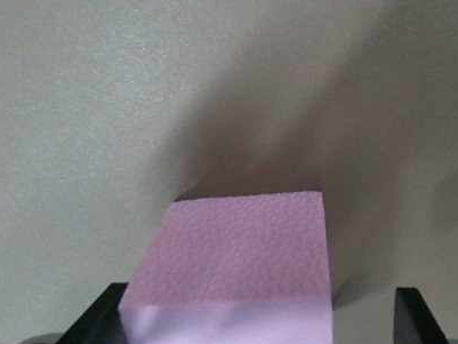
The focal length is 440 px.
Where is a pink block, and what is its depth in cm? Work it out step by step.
Pixel: (226, 308)
Endpoints: (120, 310), (330, 301)
Apparent size = √((330 - 120)² + (310 - 301)²) = 210 px
True size ≈ 5.8 cm
Depth = focal length · true size / apparent size = 440 · 5.8 / 210 = 12.2 cm
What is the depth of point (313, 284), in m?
0.123
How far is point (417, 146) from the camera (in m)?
0.167
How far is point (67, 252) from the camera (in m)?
0.186
